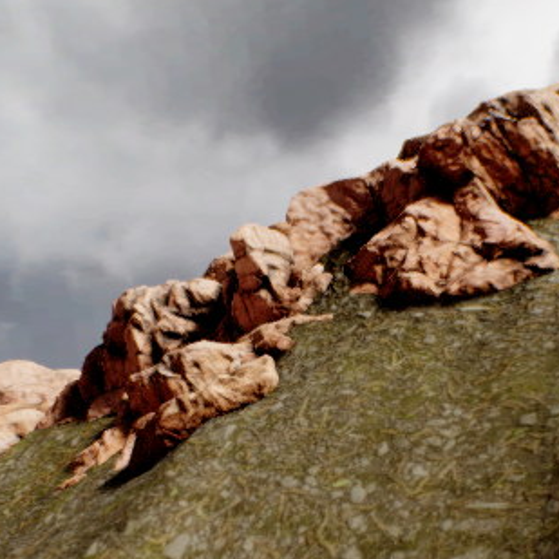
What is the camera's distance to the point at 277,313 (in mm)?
50418

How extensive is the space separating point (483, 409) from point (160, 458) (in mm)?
20201

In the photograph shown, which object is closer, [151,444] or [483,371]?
[483,371]

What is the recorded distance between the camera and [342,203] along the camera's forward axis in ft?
188

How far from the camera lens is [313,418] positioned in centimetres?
3239

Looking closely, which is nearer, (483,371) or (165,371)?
(483,371)

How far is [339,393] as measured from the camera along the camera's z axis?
34.1 meters

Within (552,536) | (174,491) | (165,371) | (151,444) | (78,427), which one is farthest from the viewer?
(78,427)

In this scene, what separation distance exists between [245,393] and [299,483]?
10.2 m

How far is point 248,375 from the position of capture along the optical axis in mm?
38999

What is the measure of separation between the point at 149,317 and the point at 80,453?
15.7 meters

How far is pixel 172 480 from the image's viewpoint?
30.6 m

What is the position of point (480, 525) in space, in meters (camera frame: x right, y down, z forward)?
(7.69, 9.37, 20.32)

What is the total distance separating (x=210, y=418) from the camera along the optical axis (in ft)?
118

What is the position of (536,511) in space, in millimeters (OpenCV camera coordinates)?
(9494, 8506, 19615)

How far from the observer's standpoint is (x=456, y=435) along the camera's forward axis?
88.6 feet

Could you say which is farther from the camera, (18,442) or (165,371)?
(18,442)

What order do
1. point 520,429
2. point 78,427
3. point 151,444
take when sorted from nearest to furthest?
point 520,429 < point 151,444 < point 78,427

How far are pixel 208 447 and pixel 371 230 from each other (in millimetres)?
29472

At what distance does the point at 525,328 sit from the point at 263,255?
83.4 feet

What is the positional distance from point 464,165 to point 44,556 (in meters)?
40.8

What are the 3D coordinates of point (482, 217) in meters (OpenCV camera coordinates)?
(15.49, -4.29, 45.18)

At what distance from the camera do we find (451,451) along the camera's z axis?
26.0 meters
